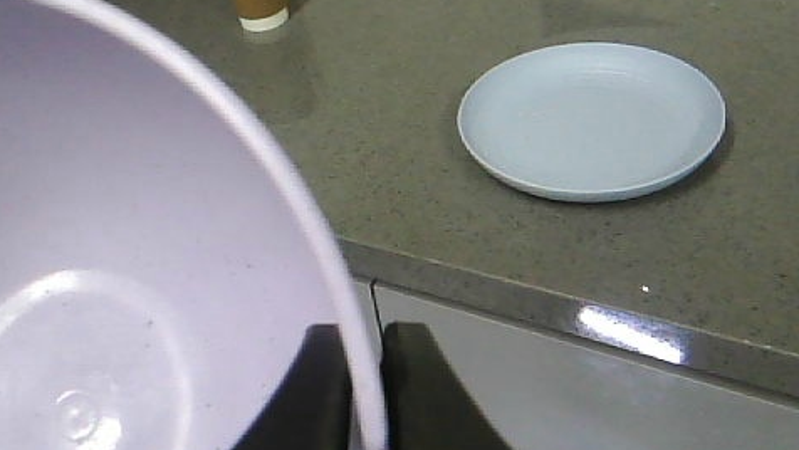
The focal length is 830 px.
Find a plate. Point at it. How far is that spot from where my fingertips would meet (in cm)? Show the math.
Where the fingertips would meet: at (369, 383), depth ~ 12.0 cm
Plate: at (584, 123), depth ~ 76.5 cm
Forward = object depth - fingertip depth = 76.5 - 12.0 = 64.5 cm
Right of the fingertips ~ 19.9 cm
Down from the fingertips ~ -8.0 cm
Distance = sqrt(forward**2 + right**2 + down**2) = sqrt(64.5**2 + 19.9**2 + (-8.0)**2) = 68.0 cm
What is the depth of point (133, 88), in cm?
14.0
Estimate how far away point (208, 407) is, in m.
0.160
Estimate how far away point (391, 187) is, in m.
0.747
